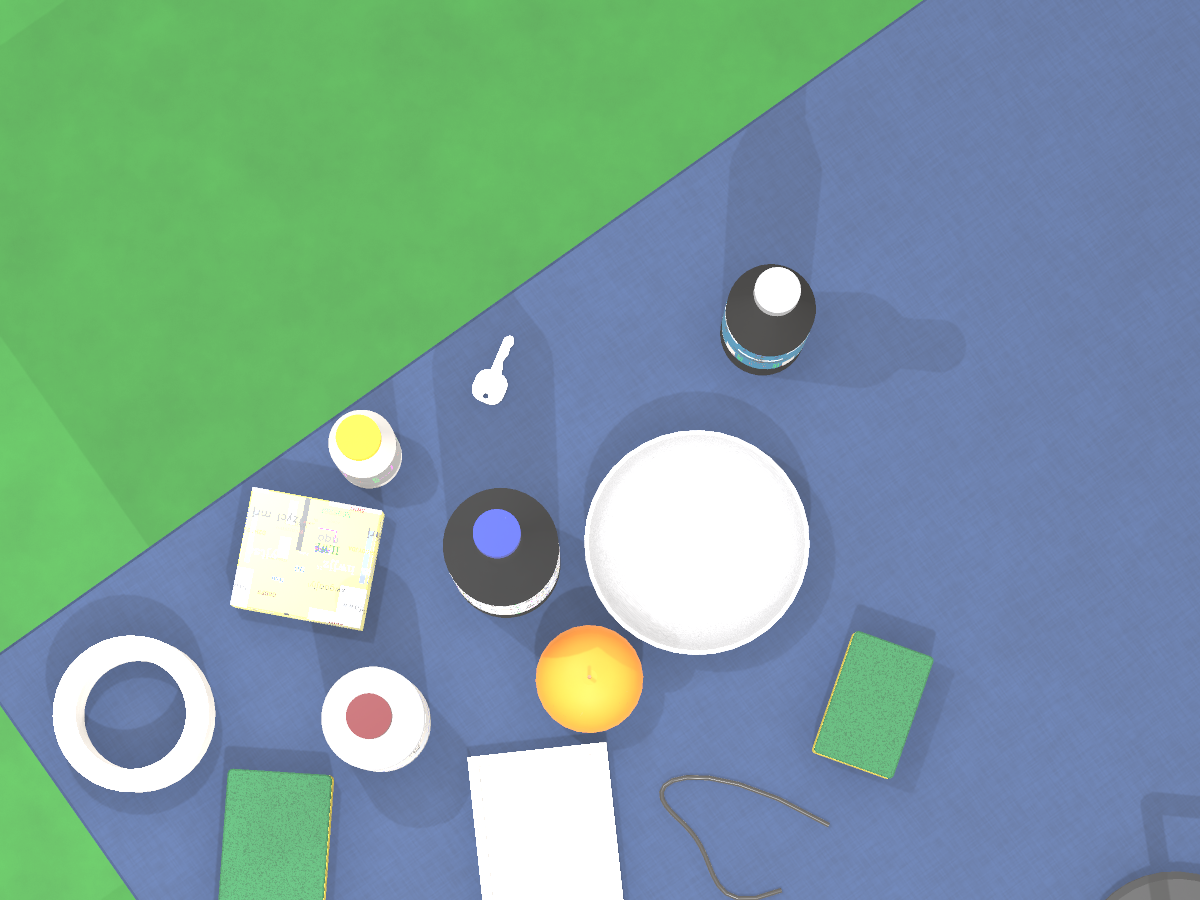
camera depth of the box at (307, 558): 9.2 feet
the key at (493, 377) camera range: 9.3 feet
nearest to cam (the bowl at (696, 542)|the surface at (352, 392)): the bowl at (696, 542)
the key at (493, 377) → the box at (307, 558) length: 0.6 feet
